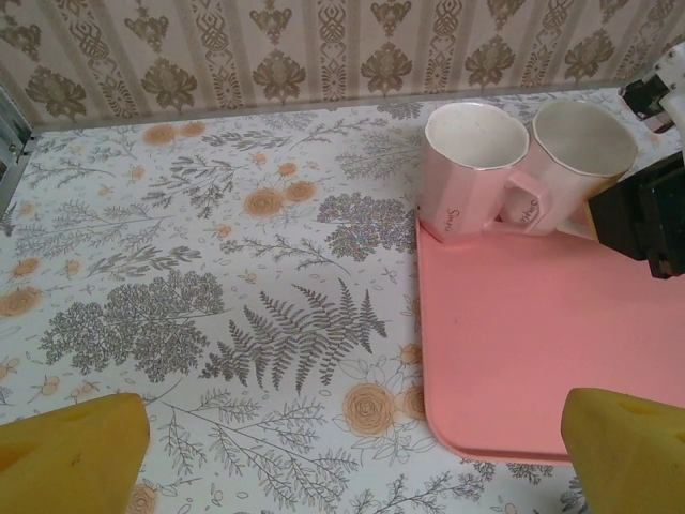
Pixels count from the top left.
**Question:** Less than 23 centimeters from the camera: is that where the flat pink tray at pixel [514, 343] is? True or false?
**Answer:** False

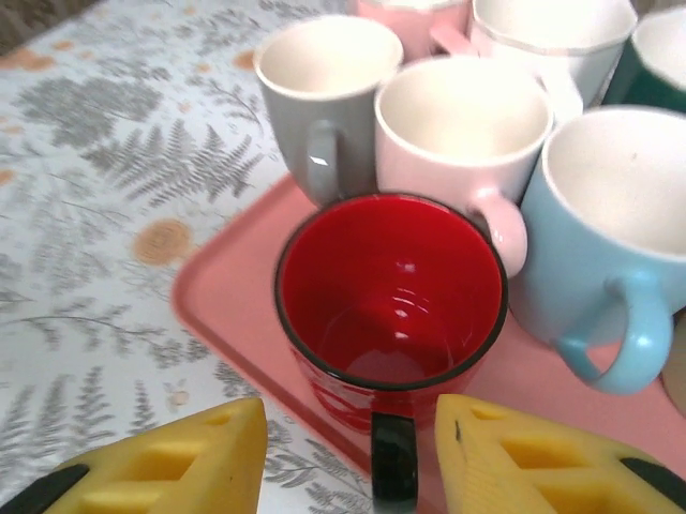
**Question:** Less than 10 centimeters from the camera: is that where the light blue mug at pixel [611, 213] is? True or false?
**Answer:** False

